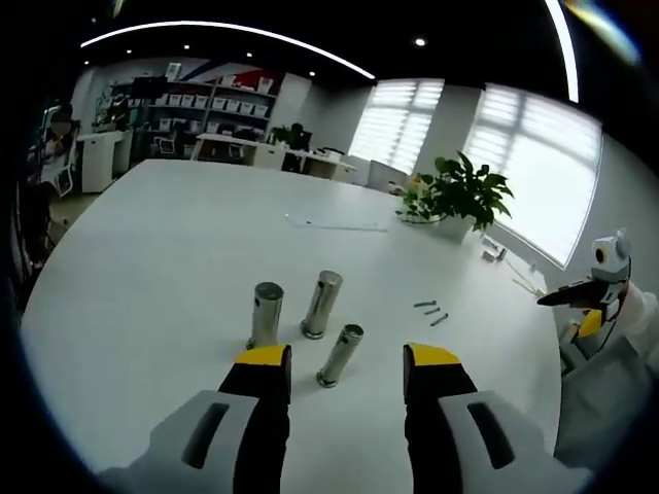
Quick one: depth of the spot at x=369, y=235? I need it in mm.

Approx. 505 millimetres

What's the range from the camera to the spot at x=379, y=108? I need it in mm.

Approx. 3394 millimetres

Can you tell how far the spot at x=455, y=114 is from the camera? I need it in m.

Approx. 2.206 metres

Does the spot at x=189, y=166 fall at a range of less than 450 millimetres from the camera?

Nope

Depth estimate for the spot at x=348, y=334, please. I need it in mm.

Approx. 126 millimetres

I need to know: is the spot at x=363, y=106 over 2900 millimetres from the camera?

Yep

